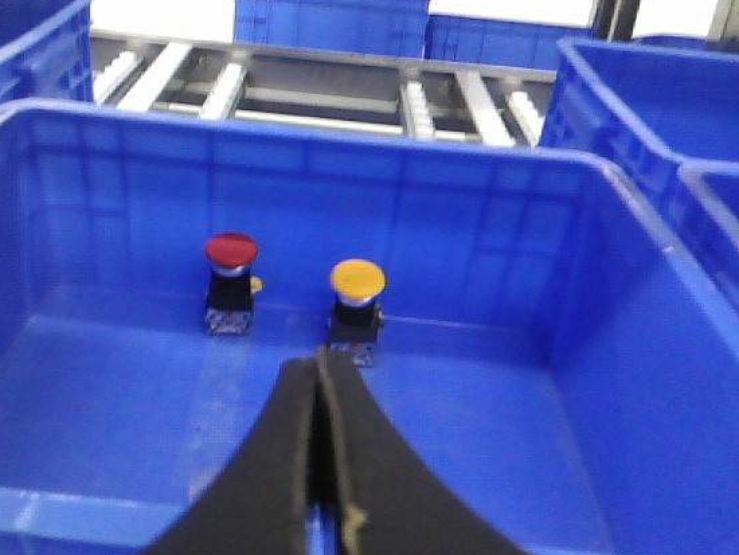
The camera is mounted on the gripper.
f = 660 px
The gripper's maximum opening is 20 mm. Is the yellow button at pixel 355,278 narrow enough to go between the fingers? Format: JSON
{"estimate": false}
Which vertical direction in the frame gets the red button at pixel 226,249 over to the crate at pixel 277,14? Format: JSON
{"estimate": "up"}
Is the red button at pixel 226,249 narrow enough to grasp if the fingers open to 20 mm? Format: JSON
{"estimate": false}
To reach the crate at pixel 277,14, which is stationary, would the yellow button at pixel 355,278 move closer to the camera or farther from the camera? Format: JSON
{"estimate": "farther"}
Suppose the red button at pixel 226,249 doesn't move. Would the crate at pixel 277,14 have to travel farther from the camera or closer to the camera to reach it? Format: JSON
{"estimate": "closer"}
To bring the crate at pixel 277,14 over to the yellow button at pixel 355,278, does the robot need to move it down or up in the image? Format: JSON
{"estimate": "down"}
